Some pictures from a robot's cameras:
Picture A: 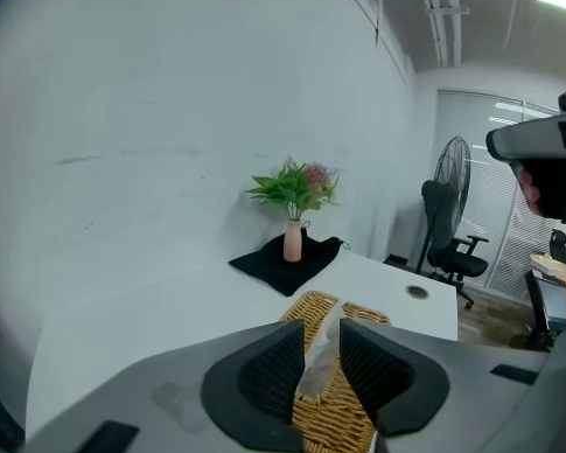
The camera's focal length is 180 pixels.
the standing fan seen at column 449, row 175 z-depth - 76 cm
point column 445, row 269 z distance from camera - 116 cm
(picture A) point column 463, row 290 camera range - 134 cm
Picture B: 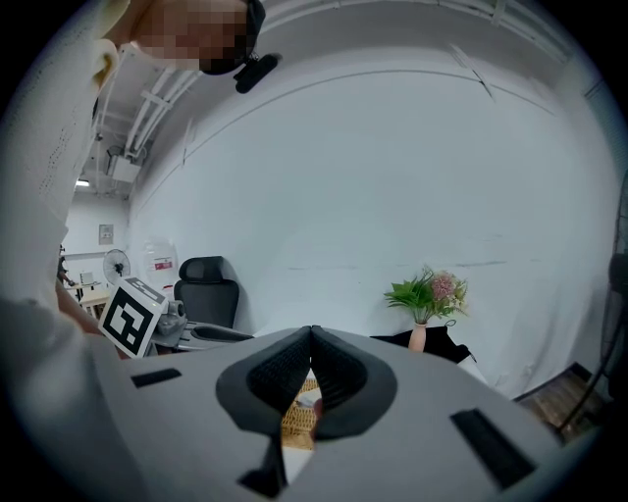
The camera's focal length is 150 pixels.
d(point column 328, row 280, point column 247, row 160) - 81 cm
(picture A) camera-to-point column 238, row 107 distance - 43 cm
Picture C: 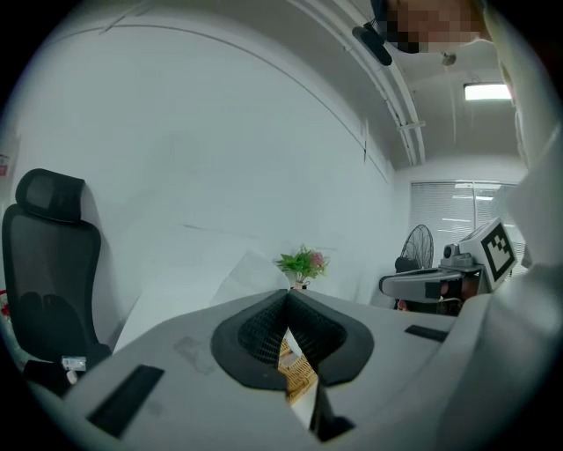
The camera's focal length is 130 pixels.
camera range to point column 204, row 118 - 42 cm
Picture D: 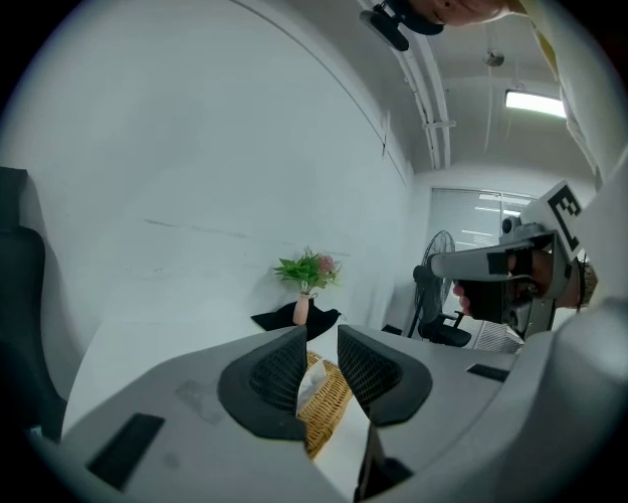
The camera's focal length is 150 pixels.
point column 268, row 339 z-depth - 9 cm
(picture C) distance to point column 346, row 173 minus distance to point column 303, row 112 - 28 cm
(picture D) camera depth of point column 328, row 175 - 73 cm
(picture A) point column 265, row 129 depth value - 50 cm
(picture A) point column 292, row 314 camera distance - 20 cm
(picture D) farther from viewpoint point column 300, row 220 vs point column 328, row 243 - Point column 328, row 243
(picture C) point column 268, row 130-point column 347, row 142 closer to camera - Point column 268, row 130
